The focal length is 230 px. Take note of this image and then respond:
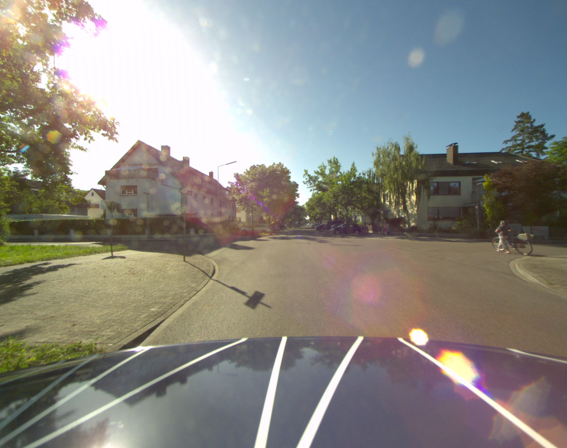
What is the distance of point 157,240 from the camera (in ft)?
69.1

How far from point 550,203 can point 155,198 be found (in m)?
38.5

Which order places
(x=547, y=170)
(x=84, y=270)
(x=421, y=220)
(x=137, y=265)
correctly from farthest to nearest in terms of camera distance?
(x=421, y=220) → (x=547, y=170) → (x=137, y=265) → (x=84, y=270)

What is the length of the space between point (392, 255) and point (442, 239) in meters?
12.2

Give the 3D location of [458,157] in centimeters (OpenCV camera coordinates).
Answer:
(2016, -760, 2575)

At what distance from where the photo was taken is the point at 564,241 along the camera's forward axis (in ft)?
58.0

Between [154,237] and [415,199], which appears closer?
[154,237]

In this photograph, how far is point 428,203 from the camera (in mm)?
24371

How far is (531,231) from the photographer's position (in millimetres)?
17749

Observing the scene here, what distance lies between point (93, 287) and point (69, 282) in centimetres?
107

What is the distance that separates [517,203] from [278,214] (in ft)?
163

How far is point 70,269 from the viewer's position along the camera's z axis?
794 centimetres

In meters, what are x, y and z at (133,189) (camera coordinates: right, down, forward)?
(-17.66, -4.03, 26.74)

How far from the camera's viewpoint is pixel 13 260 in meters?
9.33

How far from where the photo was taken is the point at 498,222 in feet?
60.3

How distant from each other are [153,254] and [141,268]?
199 inches

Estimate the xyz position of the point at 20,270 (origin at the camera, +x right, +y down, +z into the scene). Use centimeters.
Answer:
(-896, 159, 776)

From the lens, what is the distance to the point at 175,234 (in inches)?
930

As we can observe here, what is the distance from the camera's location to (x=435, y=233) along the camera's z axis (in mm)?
20310

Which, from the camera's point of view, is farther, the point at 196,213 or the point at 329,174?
the point at 329,174

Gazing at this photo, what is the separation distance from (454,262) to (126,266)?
42.6 feet

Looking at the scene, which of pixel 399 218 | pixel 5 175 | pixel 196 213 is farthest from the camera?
pixel 196 213

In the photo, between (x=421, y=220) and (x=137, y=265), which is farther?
(x=421, y=220)
